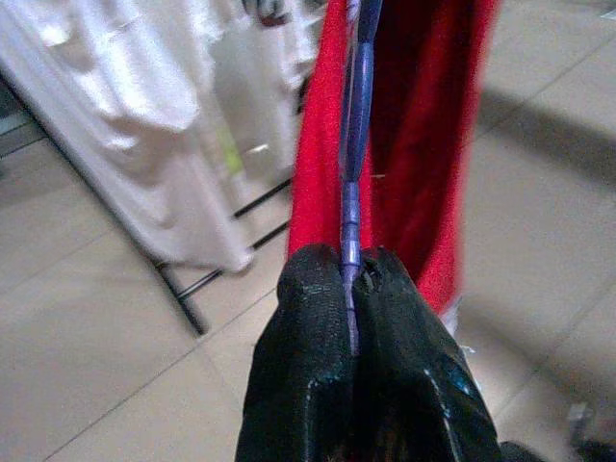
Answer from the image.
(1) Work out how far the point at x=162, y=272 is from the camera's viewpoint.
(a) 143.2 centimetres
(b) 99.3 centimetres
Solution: (b)
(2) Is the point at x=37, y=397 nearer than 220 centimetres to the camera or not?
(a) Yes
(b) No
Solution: (a)
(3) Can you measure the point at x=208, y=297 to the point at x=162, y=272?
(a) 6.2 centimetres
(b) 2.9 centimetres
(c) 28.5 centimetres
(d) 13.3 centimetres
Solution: (d)
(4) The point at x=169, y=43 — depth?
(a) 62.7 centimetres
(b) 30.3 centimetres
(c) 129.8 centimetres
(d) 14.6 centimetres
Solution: (a)
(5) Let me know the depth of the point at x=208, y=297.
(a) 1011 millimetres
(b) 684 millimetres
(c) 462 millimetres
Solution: (a)
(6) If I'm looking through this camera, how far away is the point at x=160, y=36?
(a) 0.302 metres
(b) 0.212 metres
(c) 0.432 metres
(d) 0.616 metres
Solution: (d)
